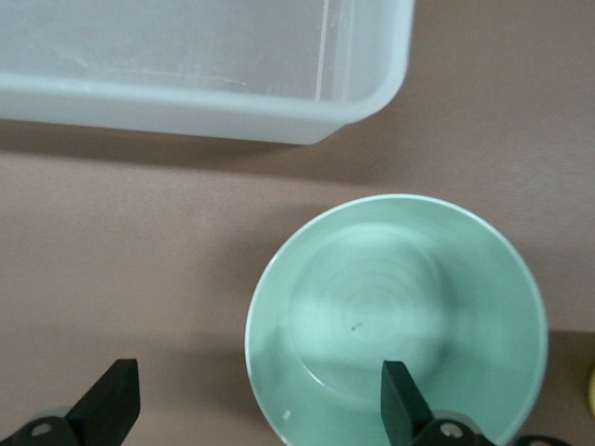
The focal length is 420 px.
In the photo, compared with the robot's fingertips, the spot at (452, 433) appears lower.
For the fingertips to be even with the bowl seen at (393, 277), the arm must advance 5 cm.
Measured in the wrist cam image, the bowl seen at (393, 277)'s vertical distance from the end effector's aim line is 3 cm up.
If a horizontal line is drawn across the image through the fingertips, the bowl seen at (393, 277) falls above it.
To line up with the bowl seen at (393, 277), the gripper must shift right.
